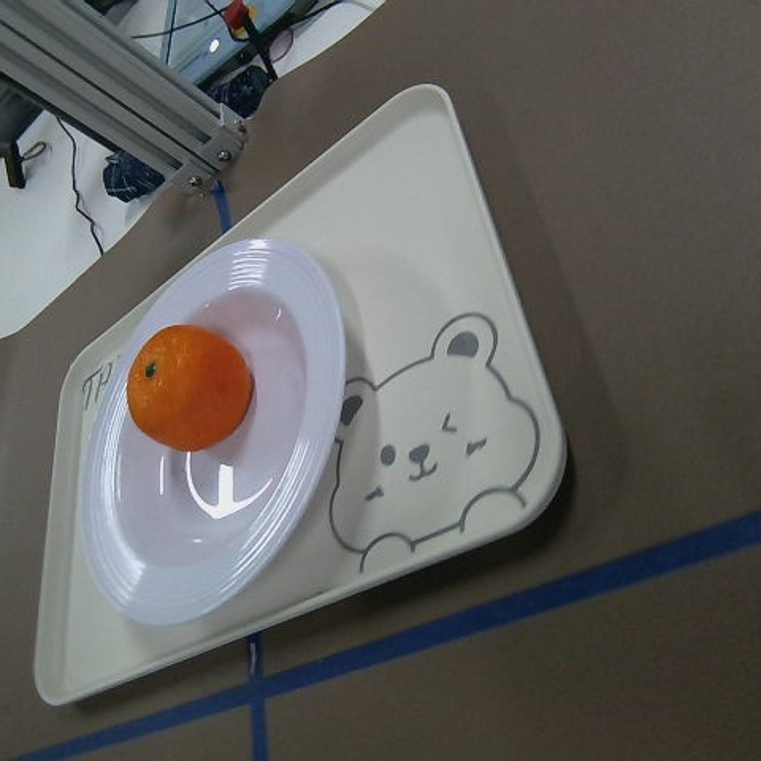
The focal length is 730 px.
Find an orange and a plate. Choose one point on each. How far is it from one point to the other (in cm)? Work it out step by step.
Orange: at (191, 379), depth ≈ 40.5 cm
Plate: at (183, 527), depth ≈ 42.7 cm
Offset in the image plane ≈ 8.6 cm
Depth offset = 42.7 - 40.5 = 2.2 cm
Distance = √(offset in the image plane² + depth offset²) = √(8.6² + 2.2²) = 8.9 cm
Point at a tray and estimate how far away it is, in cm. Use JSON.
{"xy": [447, 460], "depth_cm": 32.9}
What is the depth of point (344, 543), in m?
0.352
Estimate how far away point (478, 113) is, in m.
0.392
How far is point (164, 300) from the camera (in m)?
0.485
